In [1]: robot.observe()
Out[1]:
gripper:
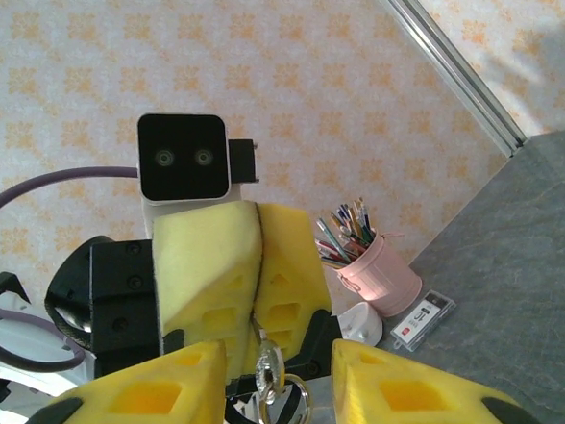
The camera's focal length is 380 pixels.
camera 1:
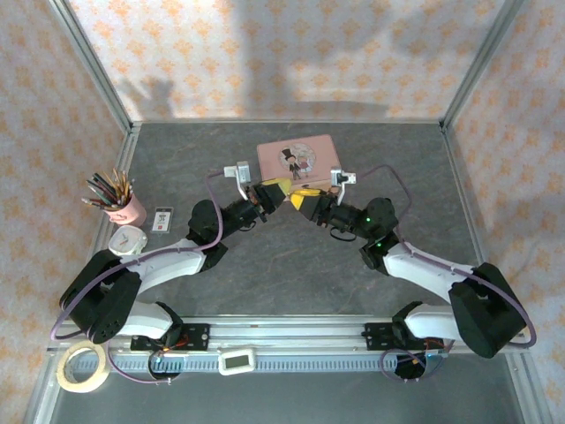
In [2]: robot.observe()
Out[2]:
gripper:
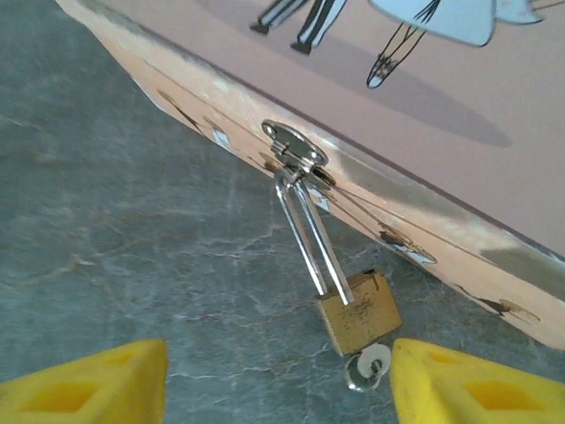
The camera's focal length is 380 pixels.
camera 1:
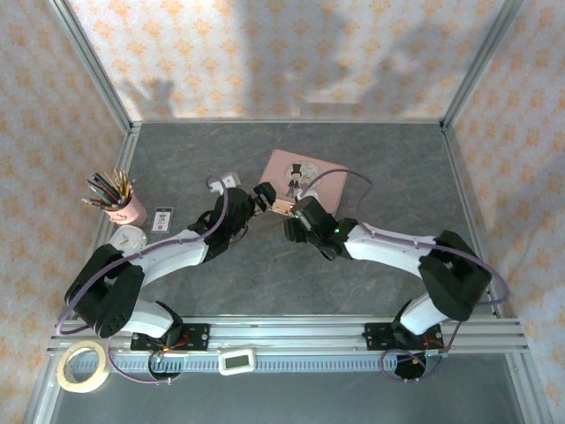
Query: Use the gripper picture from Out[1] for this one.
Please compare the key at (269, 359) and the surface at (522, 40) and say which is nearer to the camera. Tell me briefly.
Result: The key at (269, 359), by the look of it.
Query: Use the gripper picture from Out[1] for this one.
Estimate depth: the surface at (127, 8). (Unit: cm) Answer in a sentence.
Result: I'd estimate 66.6 cm.
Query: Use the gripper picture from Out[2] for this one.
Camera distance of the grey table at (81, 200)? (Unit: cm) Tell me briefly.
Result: Depth: 20.4 cm.
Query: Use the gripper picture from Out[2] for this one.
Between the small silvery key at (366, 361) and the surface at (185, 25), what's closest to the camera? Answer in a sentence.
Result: The surface at (185, 25) is in front.
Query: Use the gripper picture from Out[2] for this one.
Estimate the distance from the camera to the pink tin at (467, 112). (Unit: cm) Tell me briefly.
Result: 9.4 cm or so.
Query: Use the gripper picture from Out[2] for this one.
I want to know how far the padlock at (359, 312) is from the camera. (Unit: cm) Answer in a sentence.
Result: The padlock at (359, 312) sits about 14.8 cm away.
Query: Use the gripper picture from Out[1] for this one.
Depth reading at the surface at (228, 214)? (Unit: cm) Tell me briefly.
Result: 9.5 cm.
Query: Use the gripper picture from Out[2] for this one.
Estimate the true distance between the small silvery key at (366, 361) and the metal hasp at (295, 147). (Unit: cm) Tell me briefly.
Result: ~10.0 cm
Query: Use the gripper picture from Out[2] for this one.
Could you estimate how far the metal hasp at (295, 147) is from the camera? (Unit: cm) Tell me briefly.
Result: Approximately 11.3 cm.
